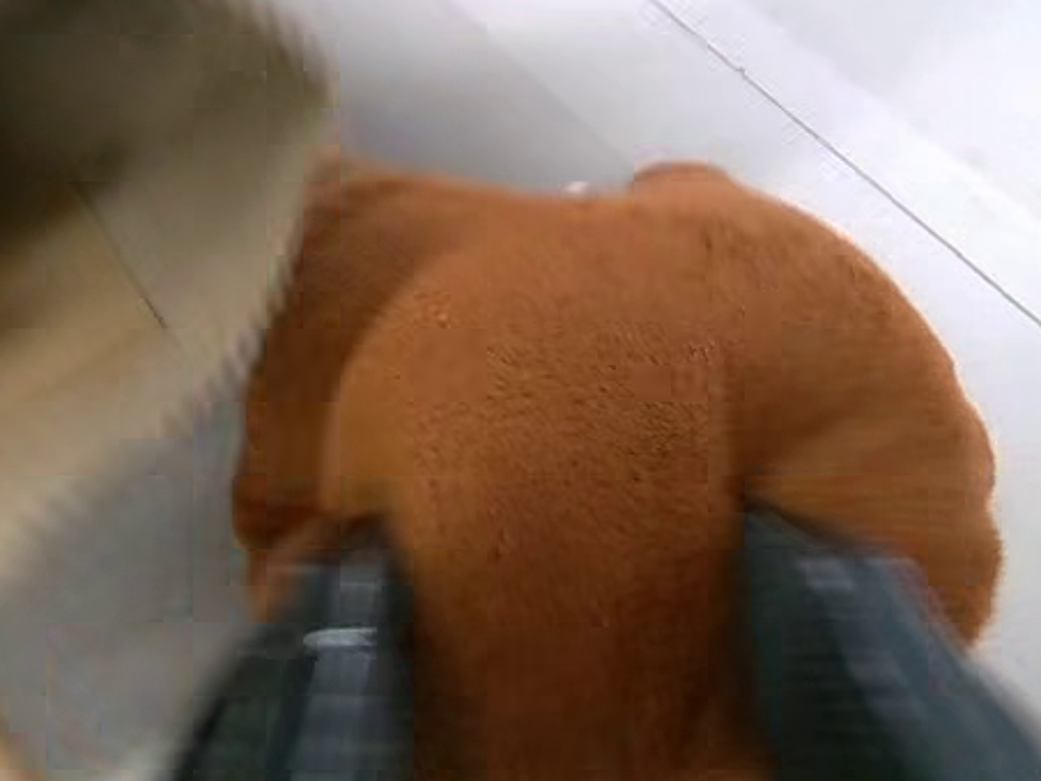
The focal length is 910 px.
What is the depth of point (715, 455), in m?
0.093
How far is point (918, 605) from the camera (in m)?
0.073
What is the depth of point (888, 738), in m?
0.063
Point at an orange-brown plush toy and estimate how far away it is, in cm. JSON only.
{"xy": [614, 442], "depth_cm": 8.9}
